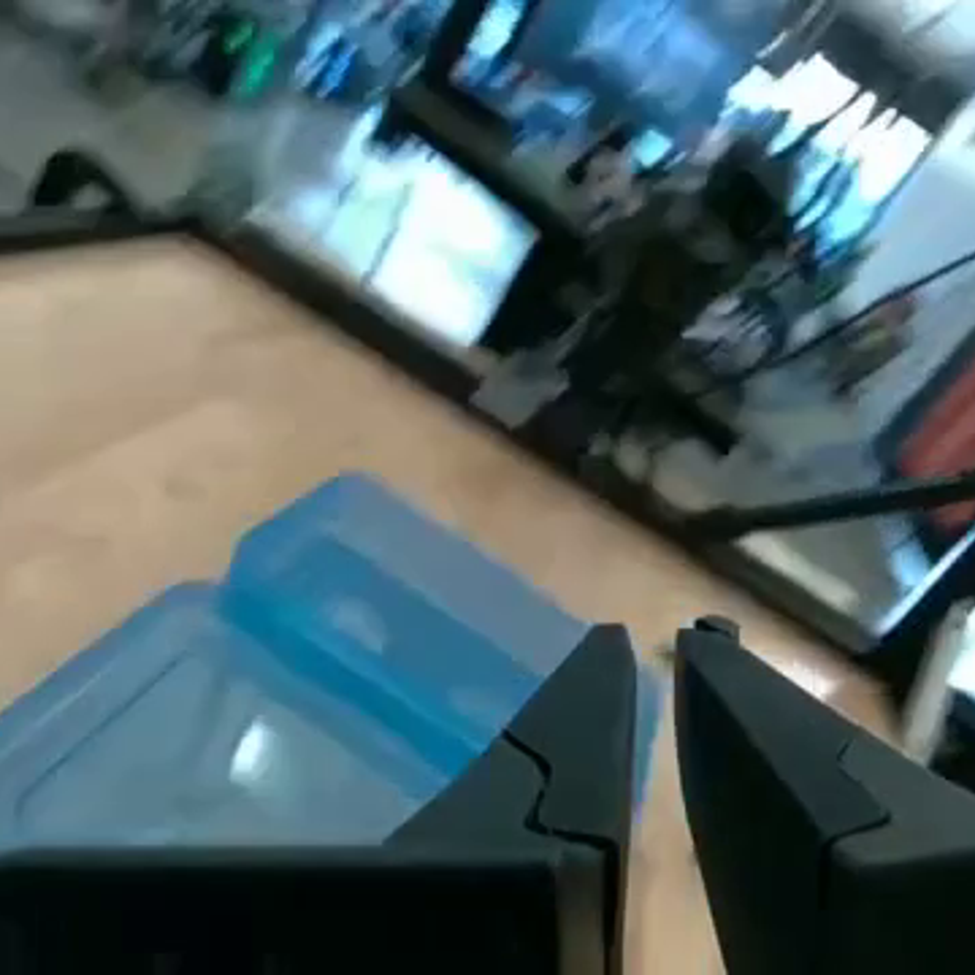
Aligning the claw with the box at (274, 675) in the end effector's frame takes 5.5in left and 6.0in down.
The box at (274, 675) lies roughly 12.5in from the fingertips.
